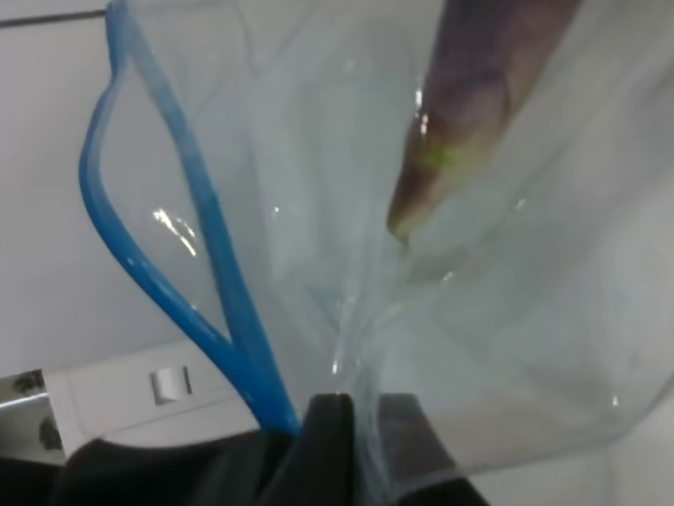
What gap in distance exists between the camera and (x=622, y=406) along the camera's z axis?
0.279 m

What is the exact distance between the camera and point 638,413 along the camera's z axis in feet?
0.911

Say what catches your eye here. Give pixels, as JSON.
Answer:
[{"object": "zipper strip", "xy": [149, 274]}]

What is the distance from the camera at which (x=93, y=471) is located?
3.67 inches

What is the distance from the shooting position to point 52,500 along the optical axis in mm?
86

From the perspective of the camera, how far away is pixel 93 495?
9.3 centimetres

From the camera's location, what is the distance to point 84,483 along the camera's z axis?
0.296 feet
